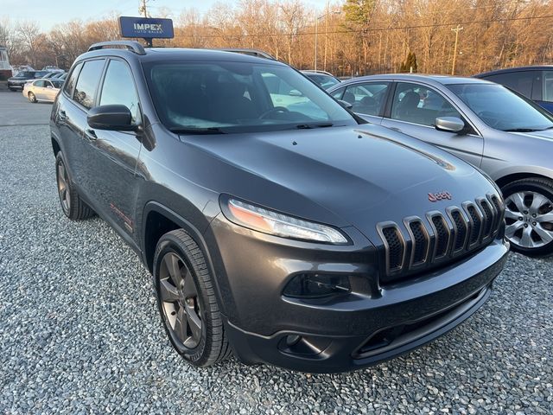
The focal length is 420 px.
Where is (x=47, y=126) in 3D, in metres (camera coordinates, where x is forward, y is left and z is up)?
(13.38, 7.34, 2.59)

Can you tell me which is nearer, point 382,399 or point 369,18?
point 382,399

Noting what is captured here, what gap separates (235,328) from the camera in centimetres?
192

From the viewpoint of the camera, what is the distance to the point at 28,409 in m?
2.07

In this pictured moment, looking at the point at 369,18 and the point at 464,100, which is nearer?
the point at 464,100

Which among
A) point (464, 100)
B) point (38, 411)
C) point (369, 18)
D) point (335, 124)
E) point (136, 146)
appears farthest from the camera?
point (369, 18)

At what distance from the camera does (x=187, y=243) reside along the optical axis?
2113 mm

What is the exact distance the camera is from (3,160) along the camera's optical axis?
8.18m

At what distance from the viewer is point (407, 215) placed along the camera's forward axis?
1876mm

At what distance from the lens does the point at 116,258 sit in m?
3.74

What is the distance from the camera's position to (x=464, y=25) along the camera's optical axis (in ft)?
167

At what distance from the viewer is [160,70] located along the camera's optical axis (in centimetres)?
288

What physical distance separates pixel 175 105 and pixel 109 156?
0.70m

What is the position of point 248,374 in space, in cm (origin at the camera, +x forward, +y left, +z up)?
(230, 15, -92)

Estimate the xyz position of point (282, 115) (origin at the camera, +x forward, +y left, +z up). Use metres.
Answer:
(3.05, -0.04, 0.67)

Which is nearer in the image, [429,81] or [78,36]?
[429,81]

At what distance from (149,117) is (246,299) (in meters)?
1.38

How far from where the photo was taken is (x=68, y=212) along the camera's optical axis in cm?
468

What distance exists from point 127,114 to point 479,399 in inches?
99.0

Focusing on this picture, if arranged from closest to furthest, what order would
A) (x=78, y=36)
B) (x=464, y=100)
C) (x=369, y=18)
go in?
(x=464, y=100), (x=369, y=18), (x=78, y=36)

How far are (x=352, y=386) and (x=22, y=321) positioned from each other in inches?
86.6

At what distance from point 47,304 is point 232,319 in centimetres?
183

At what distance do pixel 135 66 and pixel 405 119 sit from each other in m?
3.15
